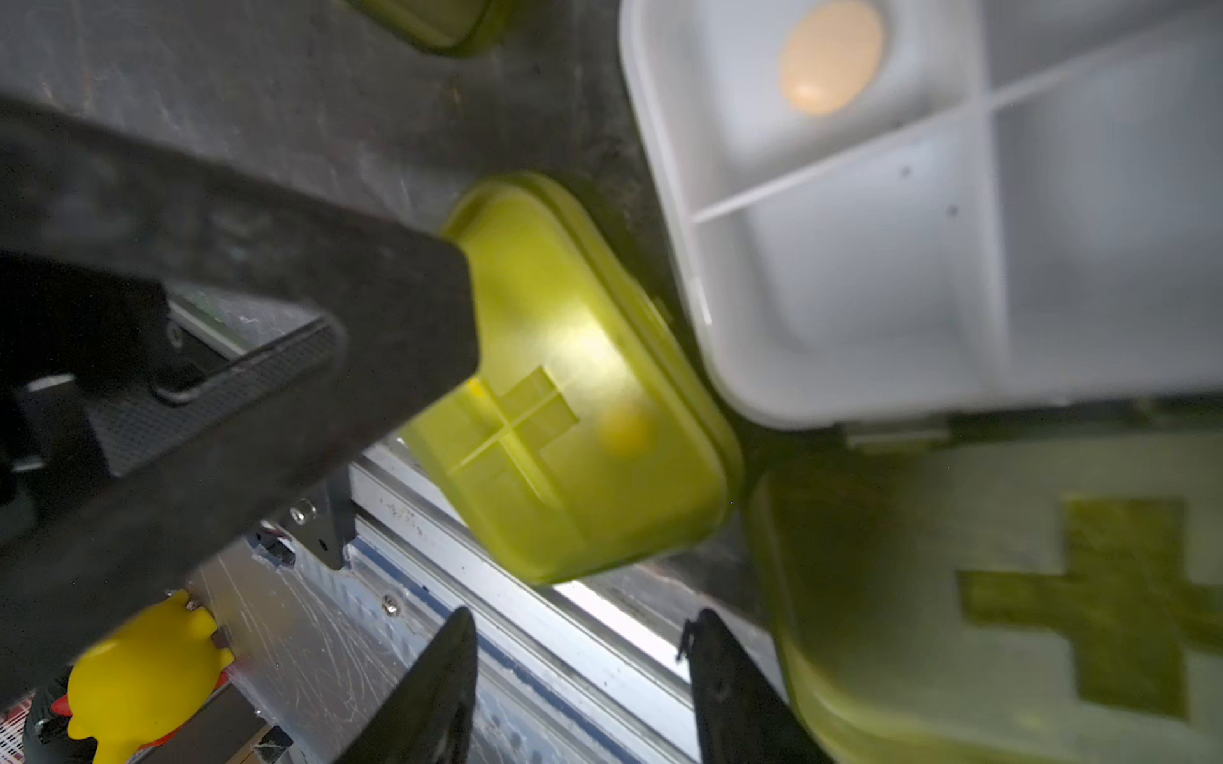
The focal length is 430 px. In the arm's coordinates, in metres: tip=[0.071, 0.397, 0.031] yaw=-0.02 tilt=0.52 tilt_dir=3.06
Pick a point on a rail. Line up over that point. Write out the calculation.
Rail: pixel (424, 521)
Spot straight below the gripper: (635, 555)
Error right in the image ≈ -0.084 m
Error up in the image ≈ -0.025 m, ignoring height (the point only appears above the landing spot because of the viewpoint)
Image right, in the arm's axes = (cos(yaw), sin(yaw)) = (cos(-0.02), sin(-0.02)) = (1.000, -0.020)
Image up, in the arm's axes = (-sin(yaw), cos(yaw)) = (0.020, 1.000)
Move = error right × image right + error up × image up = -0.084 × (1.000, -0.020) + (-0.025) × (0.020, 1.000) = (-0.085, -0.023) m
Goal = tip + move = (0.071, 0.397) + (-0.085, -0.023) = (-0.014, 0.374) m
Distance to move = √((-0.085)² + (-0.023)²) = 0.088 m
Lined up before moving (within 0.02 m)? 0.088 ≥ 0.02, so no
